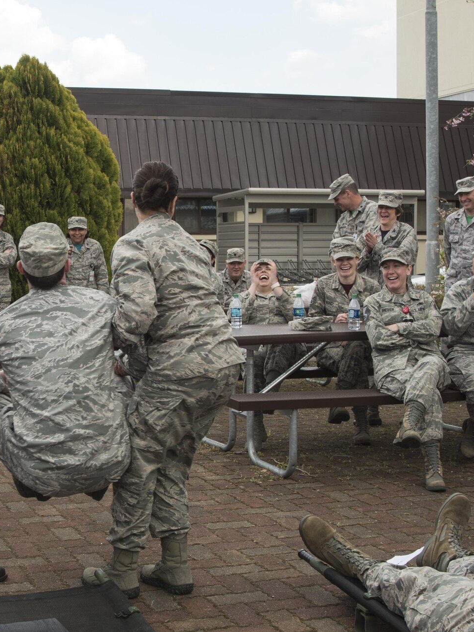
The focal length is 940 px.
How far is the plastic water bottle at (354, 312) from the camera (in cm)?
711.7
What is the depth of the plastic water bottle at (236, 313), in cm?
783.2
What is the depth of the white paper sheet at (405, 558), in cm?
402.3
